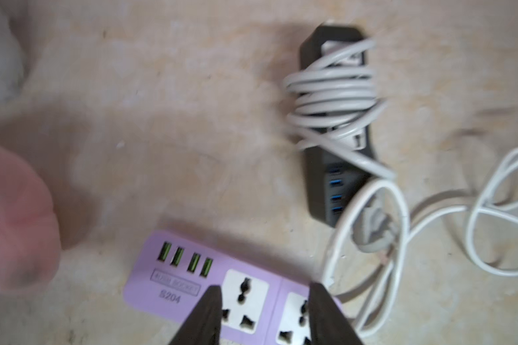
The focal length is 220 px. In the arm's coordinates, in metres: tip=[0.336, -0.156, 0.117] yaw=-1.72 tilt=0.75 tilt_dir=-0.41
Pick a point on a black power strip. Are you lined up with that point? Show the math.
Black power strip: pixel (334, 179)
Going straight down, the gripper lands at: (240, 267)
Offset right in the image ≈ 0.076 m
Offset up in the image ≈ 0.064 m
Image right, in the arm's axes = (cos(yaw), sin(yaw)) = (cos(-1.72), sin(-1.72)) = (-0.149, -0.989)
Image up, in the arm's axes = (-sin(yaw), cos(yaw)) = (0.989, -0.149)
Move = offset right × image right + offset up × image up = 0.076 × (-0.149, -0.989) + 0.064 × (0.989, -0.149) = (0.052, -0.085) m
Goal = tip + move = (0.336, -0.156) + (0.052, -0.085) = (0.388, -0.241) m
Length of the move = √(0.052² + (-0.085)²) = 0.100 m
Lined up (within 0.02 m)? 0.100 ≥ 0.02, so no
